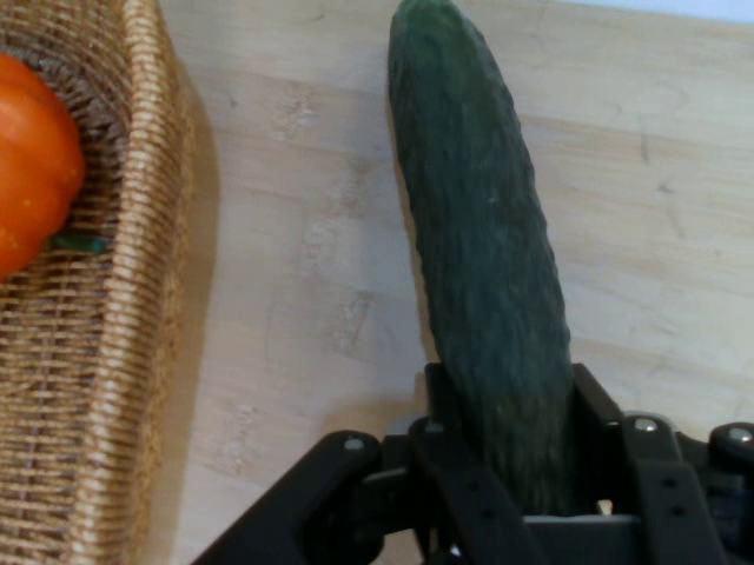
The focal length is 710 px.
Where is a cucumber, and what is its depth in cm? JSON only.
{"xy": [489, 296], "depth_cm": 16.3}
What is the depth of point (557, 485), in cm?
15.0
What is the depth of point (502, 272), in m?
0.164
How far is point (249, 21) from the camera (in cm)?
28.6
